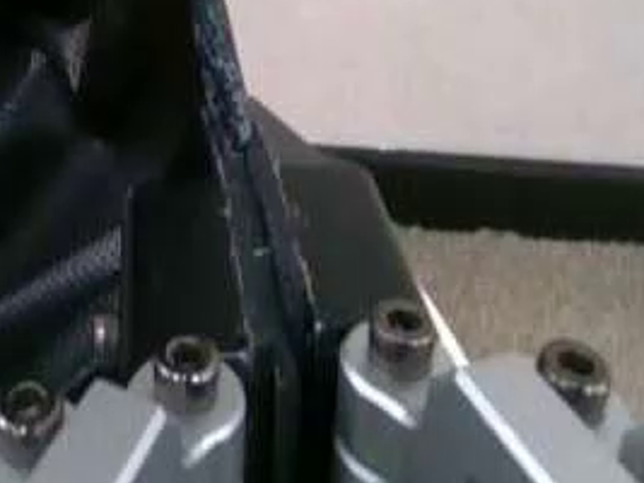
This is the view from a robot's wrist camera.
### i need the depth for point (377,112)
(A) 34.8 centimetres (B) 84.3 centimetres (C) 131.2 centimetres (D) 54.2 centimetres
(D)

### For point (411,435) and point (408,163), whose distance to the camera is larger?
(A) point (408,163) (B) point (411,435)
(A)

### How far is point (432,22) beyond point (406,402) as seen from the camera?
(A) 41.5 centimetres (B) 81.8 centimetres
(A)

